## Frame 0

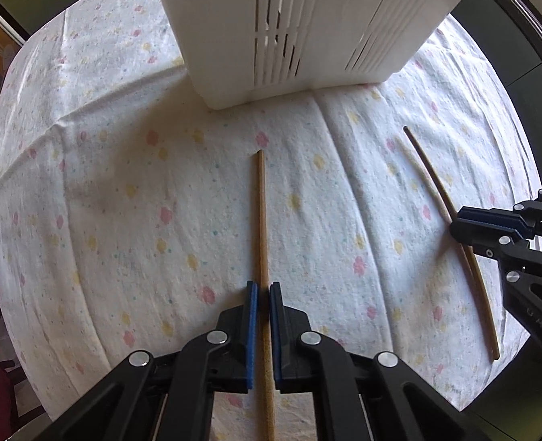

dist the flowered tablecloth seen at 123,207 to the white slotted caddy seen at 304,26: 0.133 m
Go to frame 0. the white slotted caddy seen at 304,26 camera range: 0.080 m
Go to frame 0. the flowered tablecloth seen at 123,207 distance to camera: 0.126 m
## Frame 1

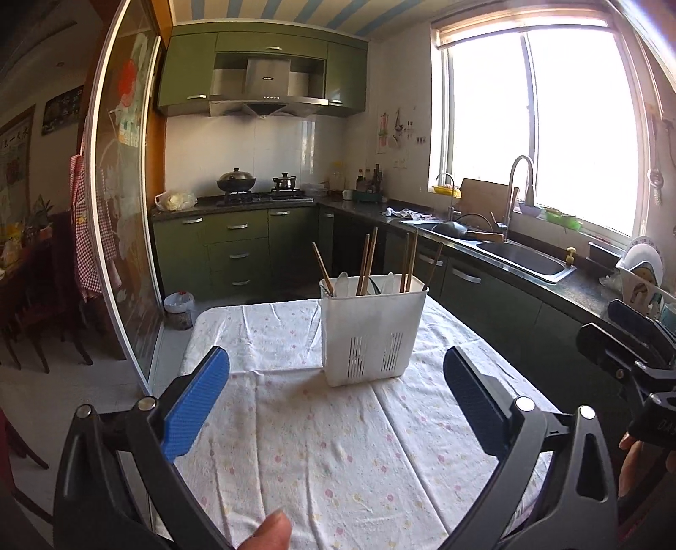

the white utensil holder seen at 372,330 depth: 0.342 m
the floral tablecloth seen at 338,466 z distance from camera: 0.247 m
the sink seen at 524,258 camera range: 0.952 m
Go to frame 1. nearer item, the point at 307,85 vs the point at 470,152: The point at 470,152
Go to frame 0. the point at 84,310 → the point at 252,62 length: 0.172 m
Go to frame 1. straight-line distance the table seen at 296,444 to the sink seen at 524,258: 1.167 m
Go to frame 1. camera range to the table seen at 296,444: 0.273 m
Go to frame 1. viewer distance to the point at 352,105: 1.926 m
